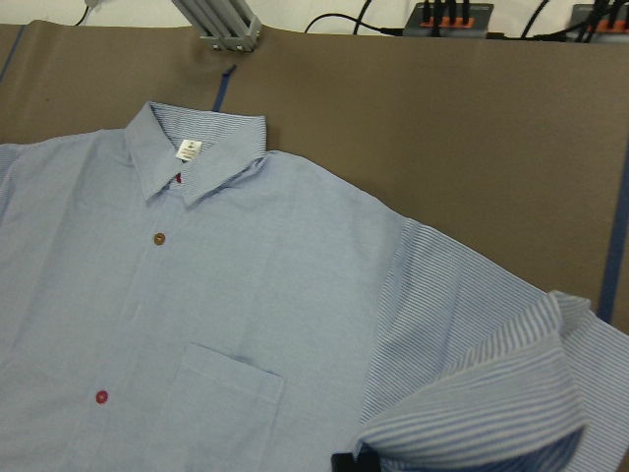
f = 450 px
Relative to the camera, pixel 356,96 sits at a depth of 45.4 cm.
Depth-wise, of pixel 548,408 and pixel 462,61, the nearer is pixel 548,408.
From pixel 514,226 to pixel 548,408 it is 24.1 cm.
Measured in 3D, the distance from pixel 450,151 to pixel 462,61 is 9.2 cm.
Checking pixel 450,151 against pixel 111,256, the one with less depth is pixel 450,151.
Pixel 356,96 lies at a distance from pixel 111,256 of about 31.2 cm.
